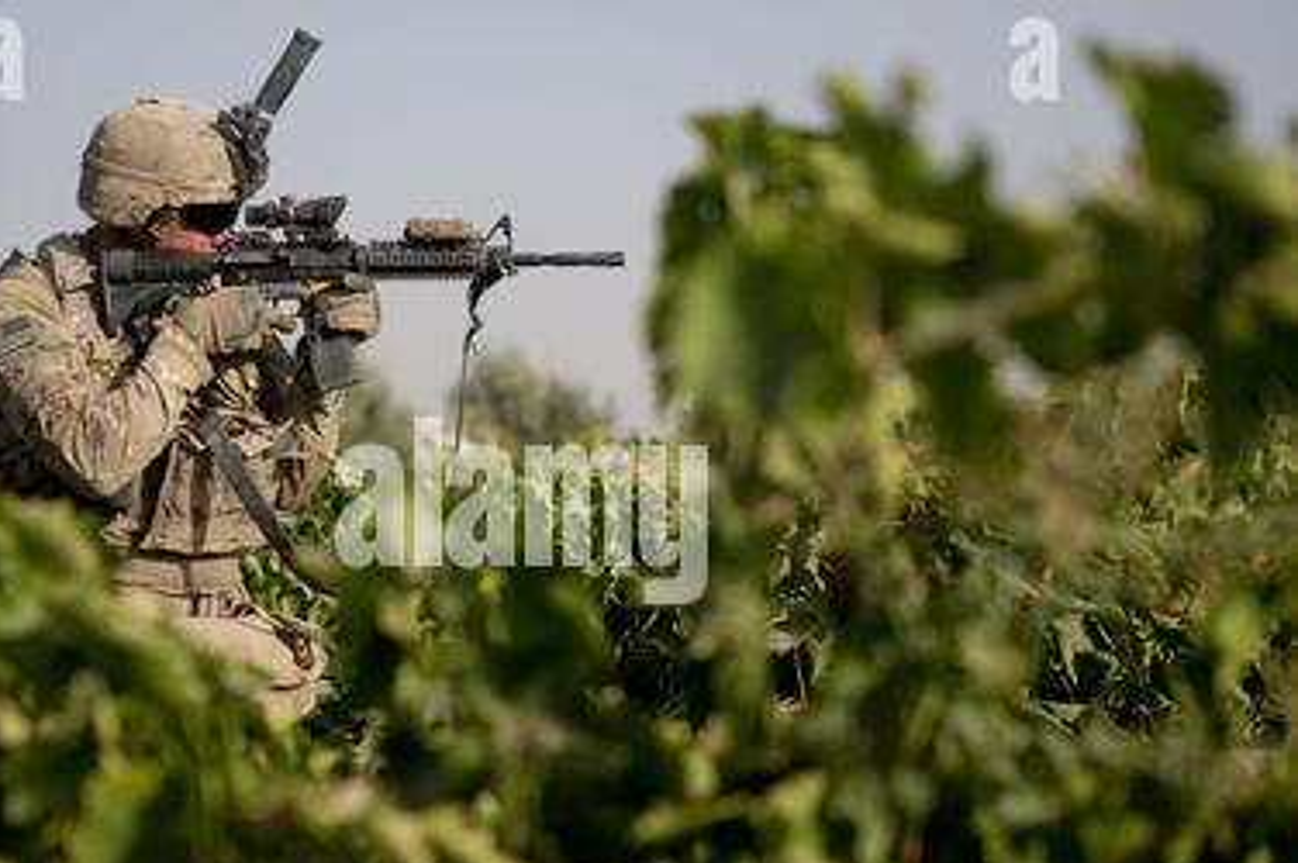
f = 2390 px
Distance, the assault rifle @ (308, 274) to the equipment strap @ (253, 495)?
0.38 m

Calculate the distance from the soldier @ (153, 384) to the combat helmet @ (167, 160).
0.35 m

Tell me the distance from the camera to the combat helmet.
3.60 m

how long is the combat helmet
0.27 m

